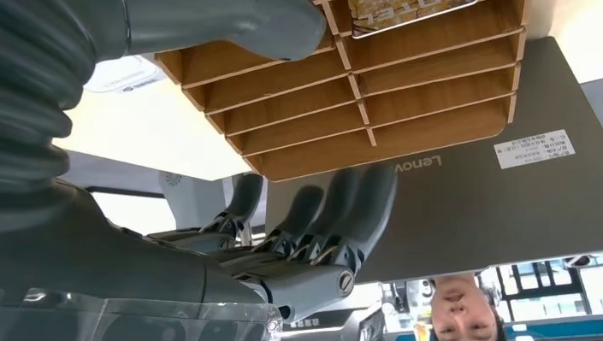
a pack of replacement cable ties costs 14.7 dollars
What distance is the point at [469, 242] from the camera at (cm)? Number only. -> 31
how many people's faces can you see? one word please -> one
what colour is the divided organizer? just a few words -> orangey brown
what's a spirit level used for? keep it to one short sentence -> it's used to check whether a surface is perfectly horizontal or vertical.
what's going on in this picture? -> an upside-down view shows a dark robotic hand near a wooden organizer with compartments and a lenovo device, with a person in the background.
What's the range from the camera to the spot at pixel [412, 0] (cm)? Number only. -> 16
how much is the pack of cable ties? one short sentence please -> the pack costs 14.7 dollars.
